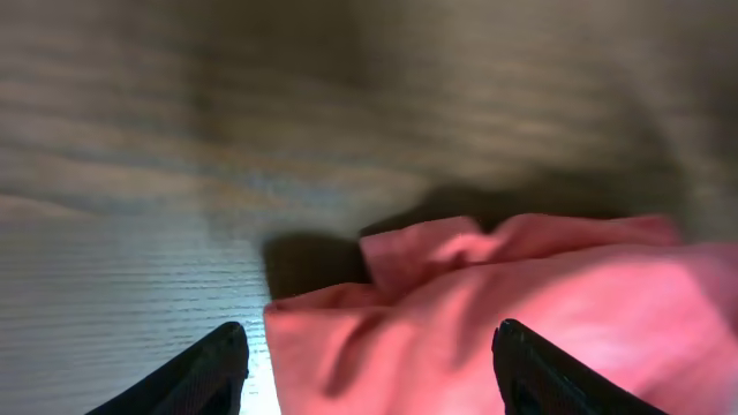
[INFO] camera depth of the point at (664, 150) (metres): 0.24
[INFO] the point at (664, 150) ↔ the point at (217, 214) distance (metres): 0.27
[INFO] the point at (334, 229) depth (from camera) (metres): 0.18
